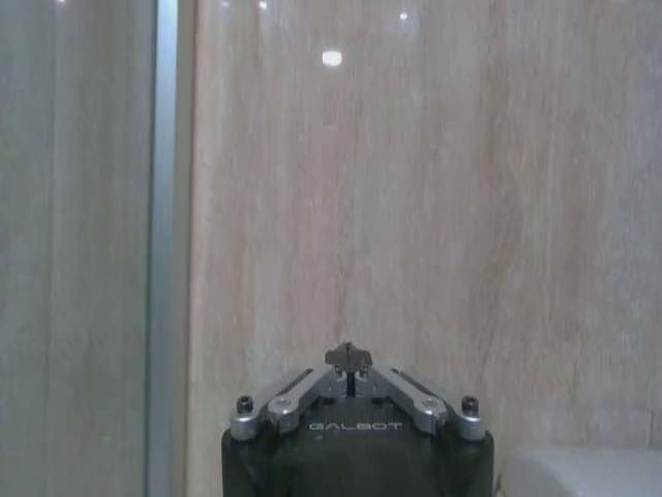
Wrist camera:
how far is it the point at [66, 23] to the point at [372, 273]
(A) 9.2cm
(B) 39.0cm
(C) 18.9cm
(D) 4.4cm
B

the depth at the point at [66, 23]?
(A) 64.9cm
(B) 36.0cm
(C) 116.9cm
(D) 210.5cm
B

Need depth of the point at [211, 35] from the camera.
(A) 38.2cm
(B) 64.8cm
A

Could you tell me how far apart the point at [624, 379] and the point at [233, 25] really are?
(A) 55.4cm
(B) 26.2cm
A

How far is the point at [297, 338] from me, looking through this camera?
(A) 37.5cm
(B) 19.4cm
A

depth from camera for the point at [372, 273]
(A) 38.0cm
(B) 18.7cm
A

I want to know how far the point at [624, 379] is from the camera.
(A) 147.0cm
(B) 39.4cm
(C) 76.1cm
B

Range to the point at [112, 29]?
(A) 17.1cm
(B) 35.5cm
B

